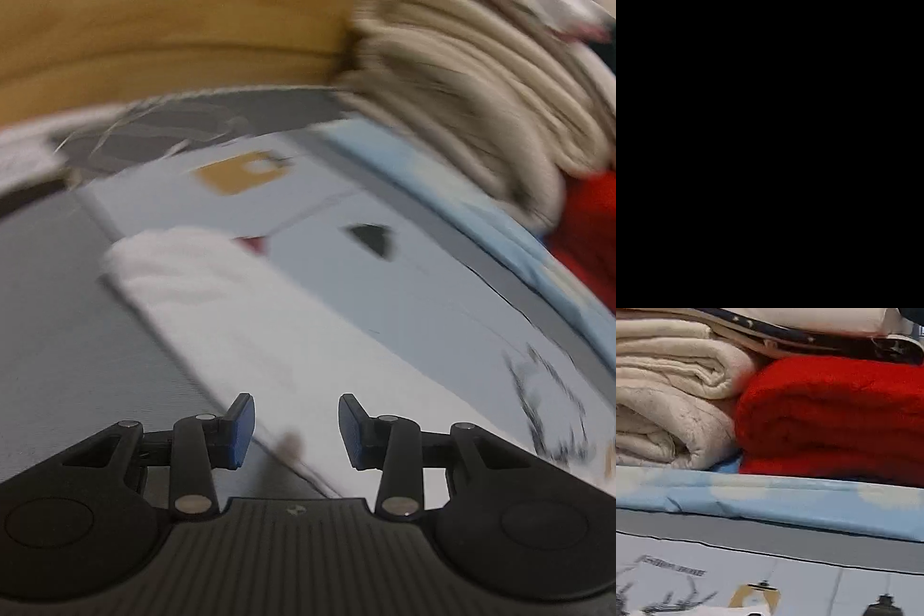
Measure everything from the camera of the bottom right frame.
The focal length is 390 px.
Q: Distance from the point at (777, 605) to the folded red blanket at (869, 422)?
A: Roughly 42.1 cm
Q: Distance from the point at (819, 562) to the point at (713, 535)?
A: Roughly 19.0 cm
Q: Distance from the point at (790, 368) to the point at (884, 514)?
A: Roughly 37.6 cm
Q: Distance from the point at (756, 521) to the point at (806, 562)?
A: Roughly 15.6 cm
